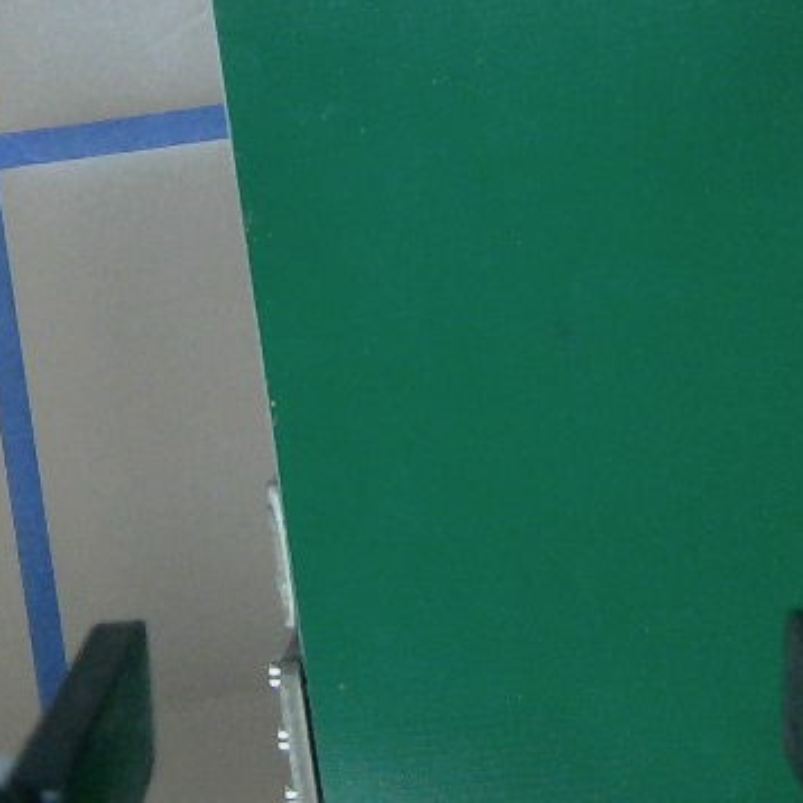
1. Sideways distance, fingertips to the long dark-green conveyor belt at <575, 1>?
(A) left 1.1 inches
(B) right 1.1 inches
(B)
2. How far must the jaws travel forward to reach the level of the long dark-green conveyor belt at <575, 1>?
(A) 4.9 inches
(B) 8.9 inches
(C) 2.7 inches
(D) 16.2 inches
(C)
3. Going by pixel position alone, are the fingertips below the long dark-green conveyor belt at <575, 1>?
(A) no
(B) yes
(B)
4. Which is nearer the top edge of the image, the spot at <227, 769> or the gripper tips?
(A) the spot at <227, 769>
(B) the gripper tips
(B)
